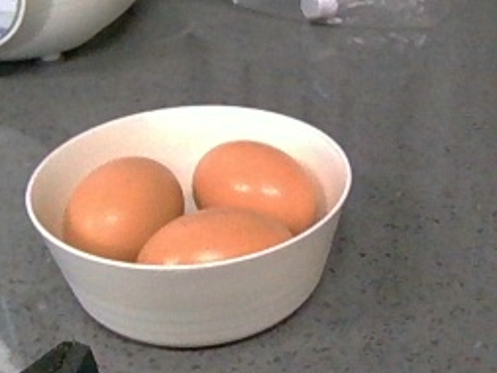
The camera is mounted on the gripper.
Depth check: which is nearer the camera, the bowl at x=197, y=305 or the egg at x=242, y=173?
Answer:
the bowl
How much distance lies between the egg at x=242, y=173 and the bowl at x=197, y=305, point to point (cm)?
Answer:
6.8 cm
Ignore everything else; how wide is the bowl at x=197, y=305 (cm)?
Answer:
10.6 cm
